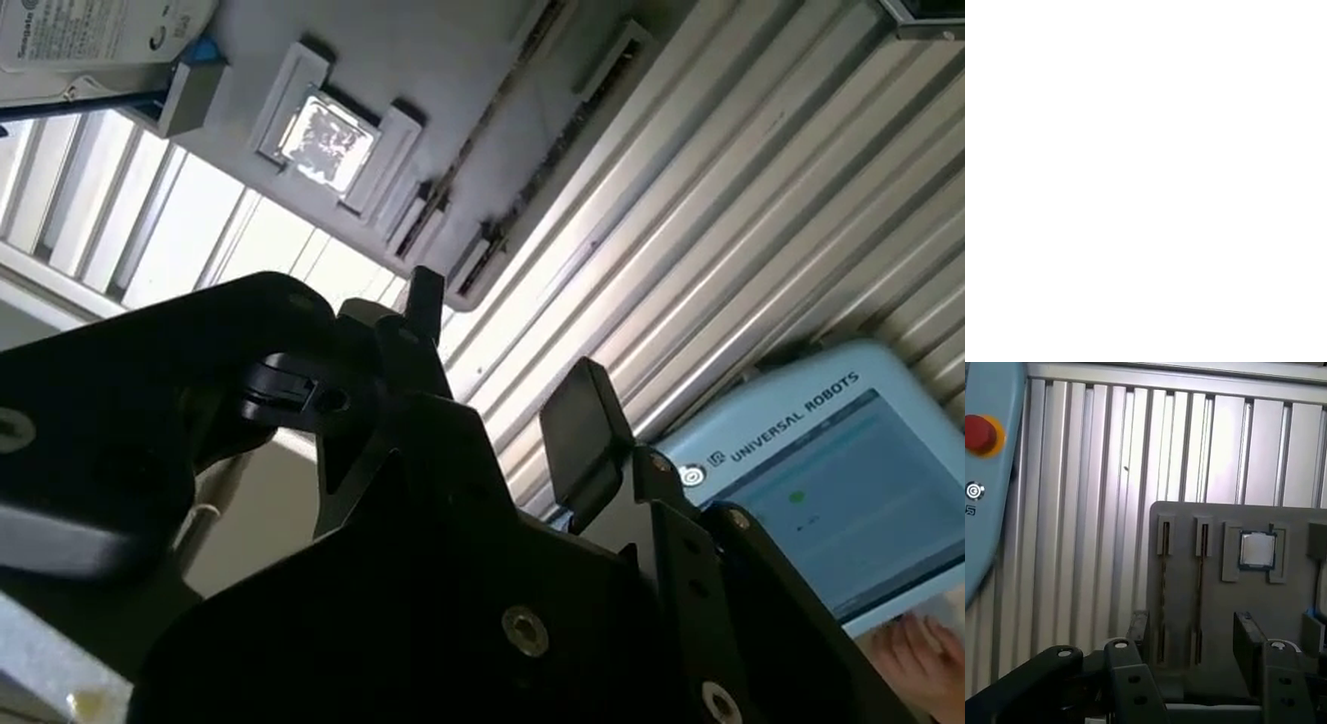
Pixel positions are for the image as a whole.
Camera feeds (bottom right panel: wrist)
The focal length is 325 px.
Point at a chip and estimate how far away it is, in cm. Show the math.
Pixel: (1258, 550)
Edges: (1240, 549), (1274, 552)
Size in pixels = sqrt((1274 - 1240)^2 + (552 - 549)^2) = 34 px
True size ≈ 3.3 cm
Distance from the camera = focal length * true size / size in pixels = 325 * 3.3 / 34 = 31.5 cm
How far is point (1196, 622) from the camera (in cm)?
32.4
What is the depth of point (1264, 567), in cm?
31.7
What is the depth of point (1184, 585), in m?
0.323
